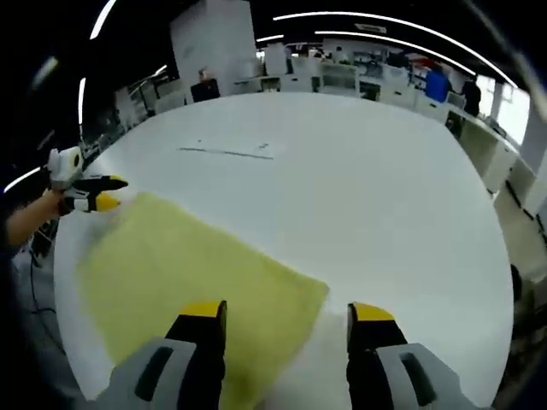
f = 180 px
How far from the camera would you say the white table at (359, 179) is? Around 23.7 cm.
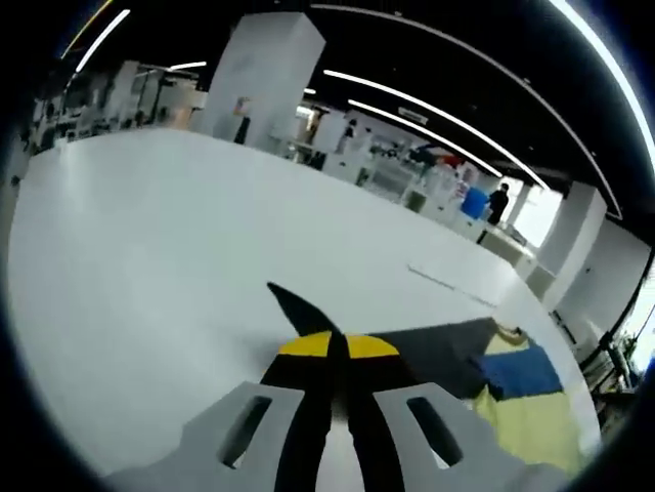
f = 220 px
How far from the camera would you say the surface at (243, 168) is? Around 68.6 cm.
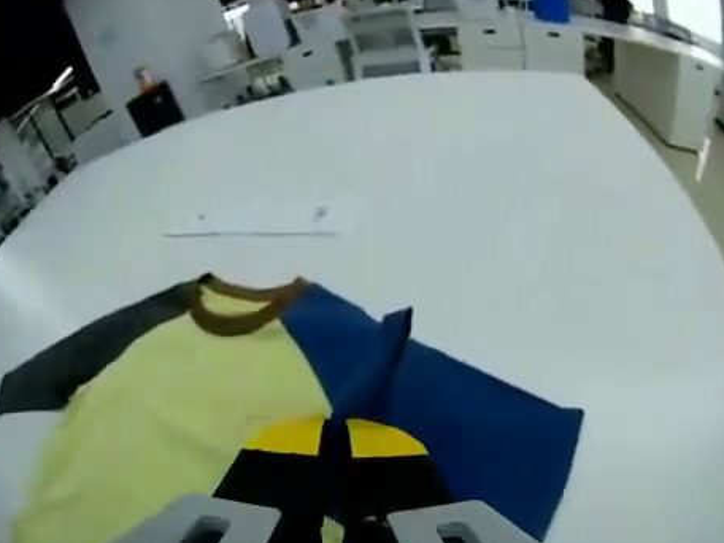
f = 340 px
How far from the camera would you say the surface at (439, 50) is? Around 181.6 cm.
